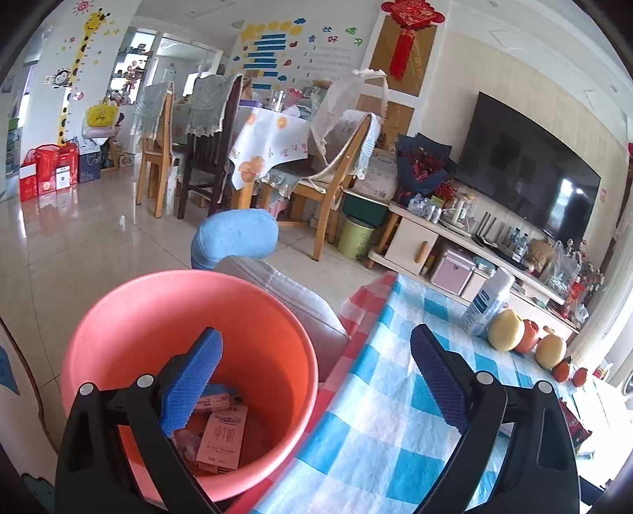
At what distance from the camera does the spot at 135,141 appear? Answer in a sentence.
Relative to the camera, the spot at 135,141 sits at a depth of 2253 mm.
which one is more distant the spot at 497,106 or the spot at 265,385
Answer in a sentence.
Of the spot at 497,106 and the spot at 265,385, the more distant from the viewpoint is the spot at 497,106.
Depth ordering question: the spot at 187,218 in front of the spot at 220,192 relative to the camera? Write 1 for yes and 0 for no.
0
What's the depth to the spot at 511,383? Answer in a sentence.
From where the picture was taken, the spot at 511,383 is about 274 mm away.
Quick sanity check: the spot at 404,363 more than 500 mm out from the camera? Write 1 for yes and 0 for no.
0
